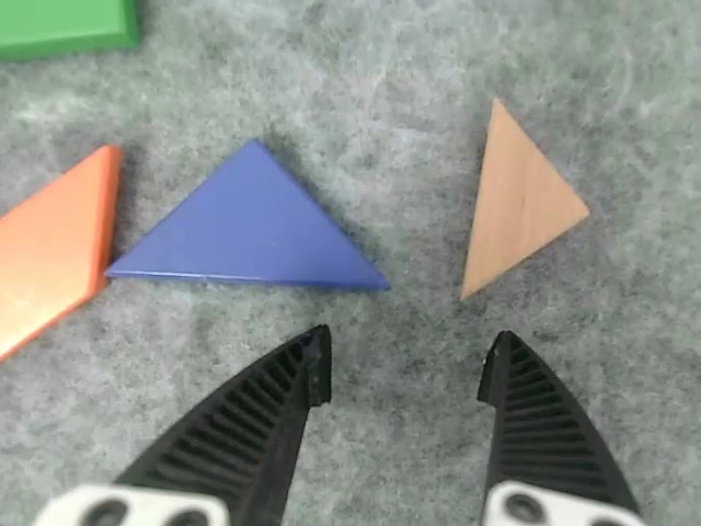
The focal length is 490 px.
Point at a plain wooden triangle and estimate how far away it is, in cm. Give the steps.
Position in the image: (517, 204)
Edges: (477, 198), (586, 215)
Apparent span = √((586 - 477)² + (215 - 198)²) = 110 px
Physical span ≈ 2.5 cm
Depth = focal length · physical span / apparent span = 490 · 2.5 / 110 = 11.1 cm
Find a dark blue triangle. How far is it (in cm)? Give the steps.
Position in the image: (248, 226)
Edges: (246, 280), (254, 140)
Apparent span = √((254 - 246)² + (280 - 140)²) = 140 px
Physical span ≈ 3.3 cm
Depth = focal length · physical span / apparent span = 490 · 3.3 / 140 = 11.6 cm
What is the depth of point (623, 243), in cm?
12.5
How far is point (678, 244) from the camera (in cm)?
12.6
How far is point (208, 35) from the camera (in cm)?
11.8
